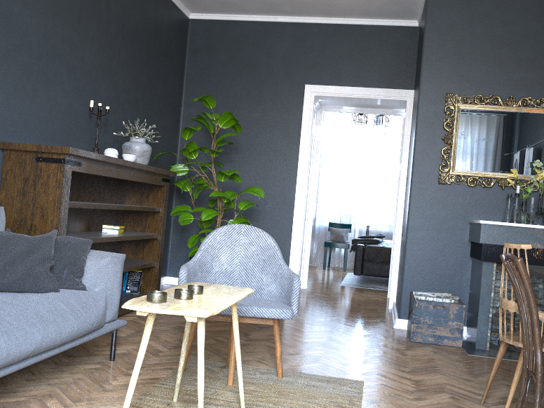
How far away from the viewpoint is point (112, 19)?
505 centimetres

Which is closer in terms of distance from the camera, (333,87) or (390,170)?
(333,87)

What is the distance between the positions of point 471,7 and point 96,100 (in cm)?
321

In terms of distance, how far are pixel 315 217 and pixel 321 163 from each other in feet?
3.20

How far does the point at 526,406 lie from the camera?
3.26 m

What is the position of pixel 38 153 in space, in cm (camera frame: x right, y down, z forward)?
(-138, -30, 369)

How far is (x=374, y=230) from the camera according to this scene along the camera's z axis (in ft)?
36.1

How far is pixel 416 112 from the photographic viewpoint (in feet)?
17.6

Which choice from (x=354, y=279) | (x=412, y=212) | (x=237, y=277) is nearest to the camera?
(x=237, y=277)

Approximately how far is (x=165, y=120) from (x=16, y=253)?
3764 mm

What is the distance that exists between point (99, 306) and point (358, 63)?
438cm

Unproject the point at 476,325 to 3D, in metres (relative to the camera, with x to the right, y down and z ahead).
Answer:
(1.55, 0.93, 4.73)

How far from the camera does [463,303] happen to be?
15.5 ft

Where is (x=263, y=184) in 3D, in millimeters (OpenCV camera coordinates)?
(-95, -208, 6715)

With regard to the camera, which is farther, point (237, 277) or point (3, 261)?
point (237, 277)

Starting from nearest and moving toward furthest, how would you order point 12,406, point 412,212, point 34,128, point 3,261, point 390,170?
point 12,406 < point 3,261 < point 34,128 < point 412,212 < point 390,170

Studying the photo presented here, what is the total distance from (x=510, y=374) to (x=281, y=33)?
428 cm

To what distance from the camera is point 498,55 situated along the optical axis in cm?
524

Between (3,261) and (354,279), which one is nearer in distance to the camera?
(3,261)

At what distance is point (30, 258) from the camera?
2915mm

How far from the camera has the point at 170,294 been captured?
2.41 meters

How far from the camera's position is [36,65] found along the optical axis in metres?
4.03

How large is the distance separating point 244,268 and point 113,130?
2281 millimetres
